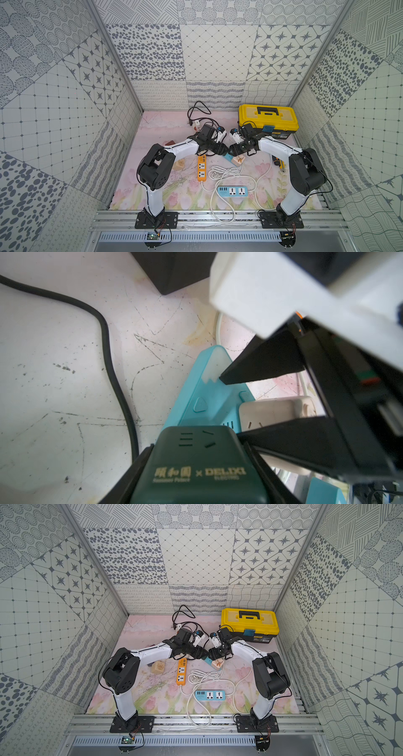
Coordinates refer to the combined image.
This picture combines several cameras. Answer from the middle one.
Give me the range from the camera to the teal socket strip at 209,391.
Around 14.5 cm.

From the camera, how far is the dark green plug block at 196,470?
The dark green plug block at 196,470 sits about 6.2 cm away.

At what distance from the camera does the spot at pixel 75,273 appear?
I'd say 17.2 cm.

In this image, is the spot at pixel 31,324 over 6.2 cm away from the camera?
Yes

